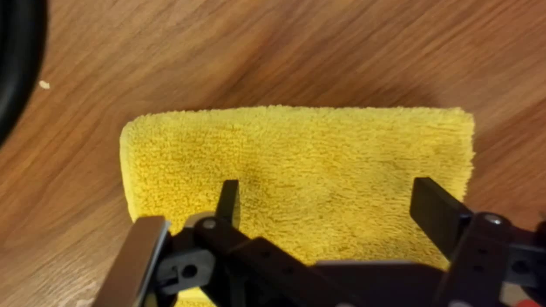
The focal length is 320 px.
Query: Point to a folded yellow towel.
Result: (320, 158)
